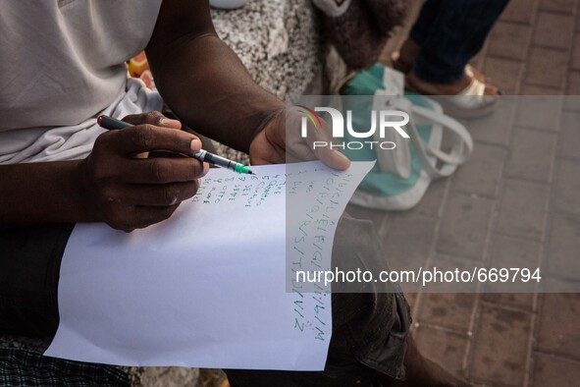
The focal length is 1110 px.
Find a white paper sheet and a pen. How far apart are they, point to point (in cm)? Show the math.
White paper sheet: pixel (198, 283), depth ≈ 103.0 cm
Pen: pixel (197, 155), depth ≈ 104.4 cm
Difference in the image plane ≈ 11.9 cm
Depth difference = 104.4 − 103.0 = 1.4 cm
Total distance = √(difference in the image plane² + depth difference²) = √(11.9² + 1.4²) = 12.0 cm
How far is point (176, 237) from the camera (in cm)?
105.1
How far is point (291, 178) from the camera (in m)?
1.10
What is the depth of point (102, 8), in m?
1.14
